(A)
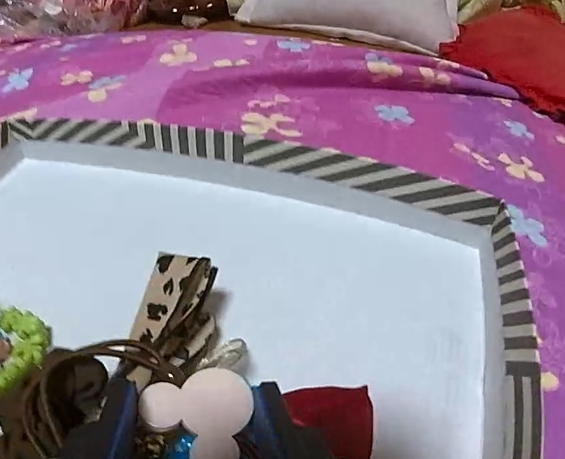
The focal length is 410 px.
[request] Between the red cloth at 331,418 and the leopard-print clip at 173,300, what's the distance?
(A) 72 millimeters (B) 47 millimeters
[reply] (A)
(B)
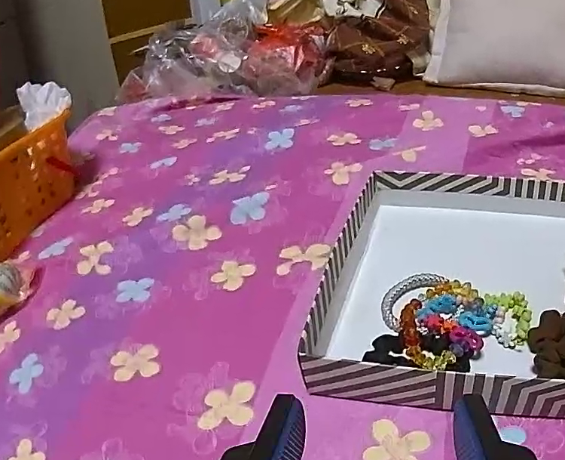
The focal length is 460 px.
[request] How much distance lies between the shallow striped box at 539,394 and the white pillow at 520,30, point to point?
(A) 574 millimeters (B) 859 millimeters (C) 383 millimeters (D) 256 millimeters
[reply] (B)
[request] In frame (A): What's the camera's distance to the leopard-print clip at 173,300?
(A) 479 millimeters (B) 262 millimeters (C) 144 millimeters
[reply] (C)
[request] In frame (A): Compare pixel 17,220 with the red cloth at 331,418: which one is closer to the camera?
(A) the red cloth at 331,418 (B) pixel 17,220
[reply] (A)
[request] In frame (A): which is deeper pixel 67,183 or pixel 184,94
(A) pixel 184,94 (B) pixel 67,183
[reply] (A)
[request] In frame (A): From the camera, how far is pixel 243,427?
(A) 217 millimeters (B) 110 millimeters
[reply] (B)
